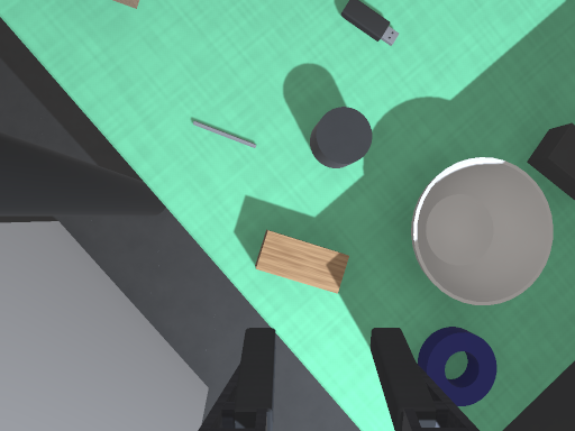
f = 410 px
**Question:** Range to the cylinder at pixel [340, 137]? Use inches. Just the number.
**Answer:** 13

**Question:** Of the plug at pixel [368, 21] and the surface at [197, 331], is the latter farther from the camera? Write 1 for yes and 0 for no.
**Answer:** 1

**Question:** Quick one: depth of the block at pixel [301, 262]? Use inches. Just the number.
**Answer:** 14

